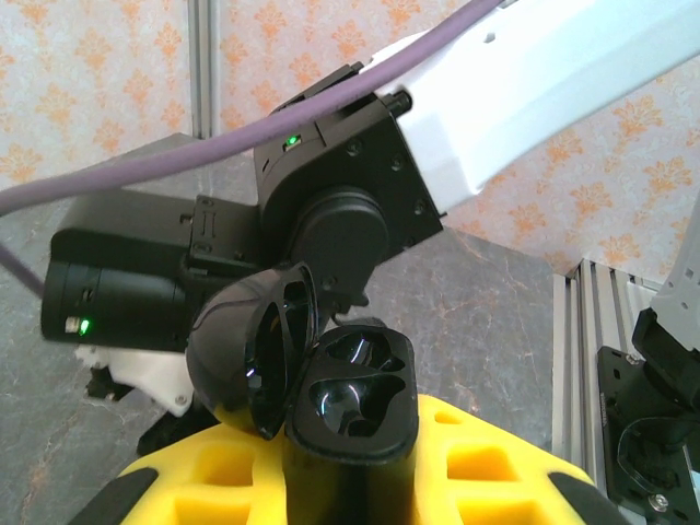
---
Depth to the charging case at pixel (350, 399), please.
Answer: 0.075 m from the camera.
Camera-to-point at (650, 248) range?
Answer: Close to 0.641 m.
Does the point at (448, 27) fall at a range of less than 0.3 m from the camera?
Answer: yep
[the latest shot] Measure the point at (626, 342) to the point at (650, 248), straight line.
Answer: Best guess: 0.193 m.
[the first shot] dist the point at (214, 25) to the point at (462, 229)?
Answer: My estimate is 0.555 m.
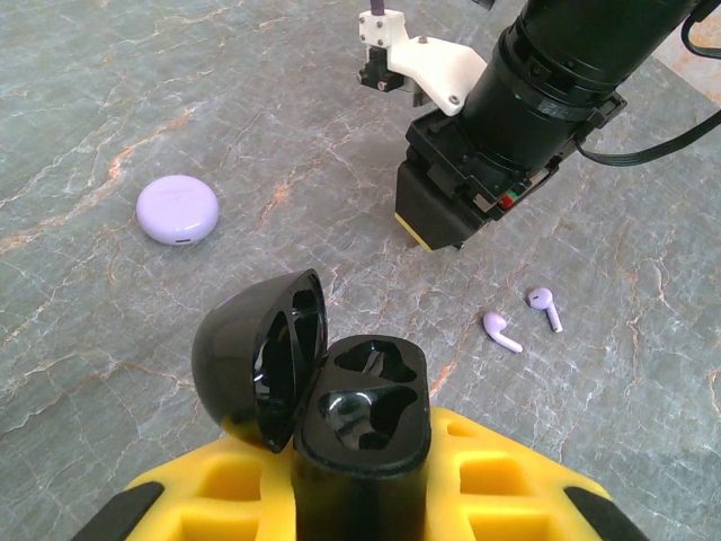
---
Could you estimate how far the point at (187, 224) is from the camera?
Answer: Looks like 0.271 m.
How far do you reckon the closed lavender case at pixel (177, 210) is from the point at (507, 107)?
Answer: They're about 0.196 m apart.
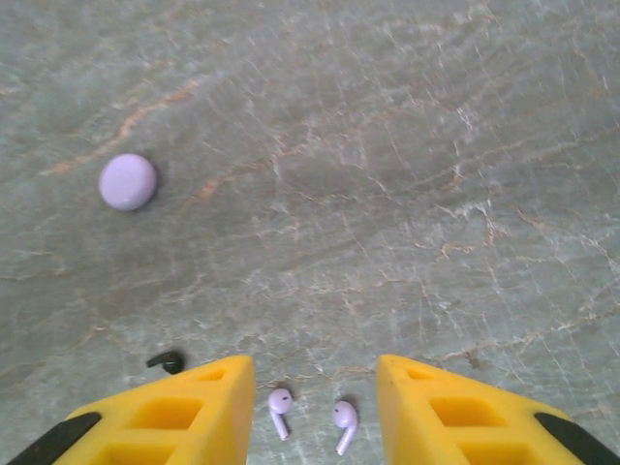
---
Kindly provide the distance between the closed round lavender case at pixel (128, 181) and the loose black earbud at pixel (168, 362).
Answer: My estimate is 0.151 m.
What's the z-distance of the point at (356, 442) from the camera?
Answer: 0.249 m from the camera.
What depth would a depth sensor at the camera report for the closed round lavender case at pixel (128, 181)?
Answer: 0.314 m, roughly.
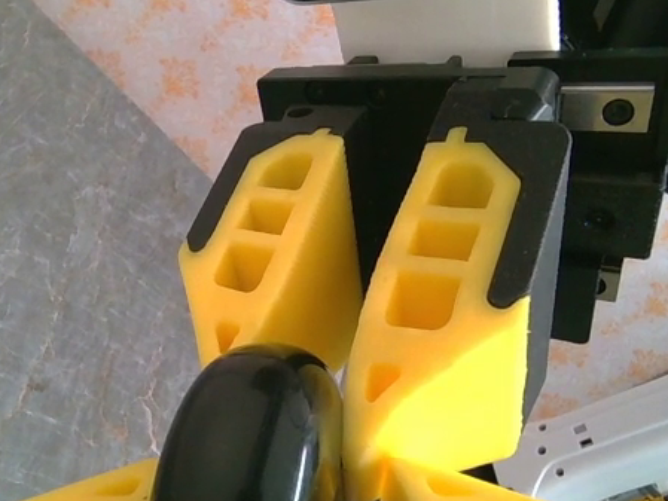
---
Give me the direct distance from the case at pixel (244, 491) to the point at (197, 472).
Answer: It comes to 0.006 m.
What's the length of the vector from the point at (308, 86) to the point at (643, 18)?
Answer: The distance is about 0.125 m.
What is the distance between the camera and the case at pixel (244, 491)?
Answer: Somewhere near 0.063 m.
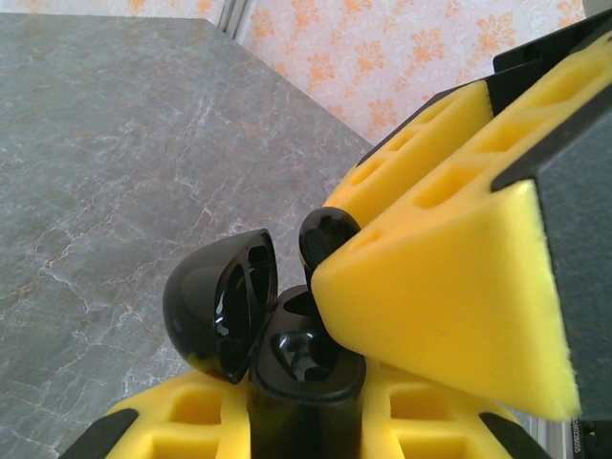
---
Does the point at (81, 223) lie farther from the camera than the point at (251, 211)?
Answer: nope
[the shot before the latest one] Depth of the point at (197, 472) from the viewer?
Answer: Estimated at 0.066 m.
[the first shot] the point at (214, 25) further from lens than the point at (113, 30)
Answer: yep
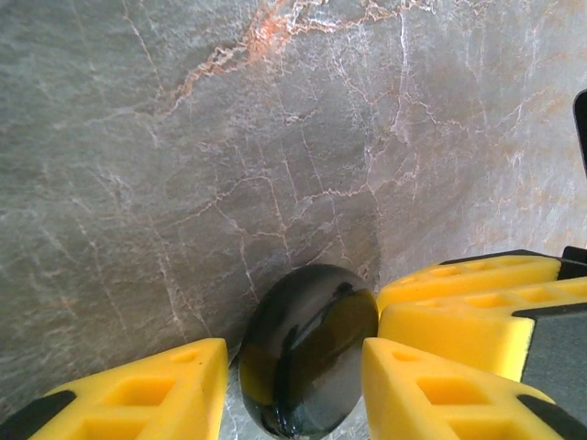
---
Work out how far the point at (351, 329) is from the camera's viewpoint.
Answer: That's 0.099 m.
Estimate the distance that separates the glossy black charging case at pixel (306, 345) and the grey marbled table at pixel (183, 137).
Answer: Roughly 0.056 m in a straight line.
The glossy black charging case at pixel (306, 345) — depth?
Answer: It's 0.087 m away.
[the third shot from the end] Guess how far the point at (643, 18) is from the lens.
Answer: Estimated at 0.202 m.
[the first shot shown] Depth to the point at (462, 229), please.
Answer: Estimated at 0.748 m.
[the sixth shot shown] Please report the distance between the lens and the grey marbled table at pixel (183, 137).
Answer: 0.079 m from the camera.
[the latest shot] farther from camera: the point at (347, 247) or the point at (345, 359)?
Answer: The farther one is the point at (347, 247).
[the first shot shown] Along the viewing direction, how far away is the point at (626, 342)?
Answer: Somewhere near 0.535 m.
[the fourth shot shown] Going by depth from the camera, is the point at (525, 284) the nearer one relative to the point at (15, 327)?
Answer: yep
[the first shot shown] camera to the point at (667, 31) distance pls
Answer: It's 0.155 m away.
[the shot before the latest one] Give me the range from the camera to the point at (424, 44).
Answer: Around 0.579 m.
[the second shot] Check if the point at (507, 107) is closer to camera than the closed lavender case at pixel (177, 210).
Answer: yep
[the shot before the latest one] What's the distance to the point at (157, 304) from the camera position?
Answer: The depth is 0.268 m.
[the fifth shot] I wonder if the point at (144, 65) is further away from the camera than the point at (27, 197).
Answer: yep
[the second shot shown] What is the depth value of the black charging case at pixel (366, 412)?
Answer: I'd estimate 0.077 m.
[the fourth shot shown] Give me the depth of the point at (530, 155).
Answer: Depth: 0.108 m.
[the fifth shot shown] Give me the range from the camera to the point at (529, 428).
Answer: Roughly 0.348 m.
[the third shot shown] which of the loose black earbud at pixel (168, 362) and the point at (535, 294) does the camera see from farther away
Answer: That would be the loose black earbud at pixel (168, 362).
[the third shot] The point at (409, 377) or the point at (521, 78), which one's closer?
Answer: It's the point at (409, 377).
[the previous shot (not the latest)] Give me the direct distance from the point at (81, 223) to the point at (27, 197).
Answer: It's about 0.043 m.
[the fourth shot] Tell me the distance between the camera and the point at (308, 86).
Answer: I'd estimate 0.145 m.
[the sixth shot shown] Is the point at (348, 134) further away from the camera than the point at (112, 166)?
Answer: yep
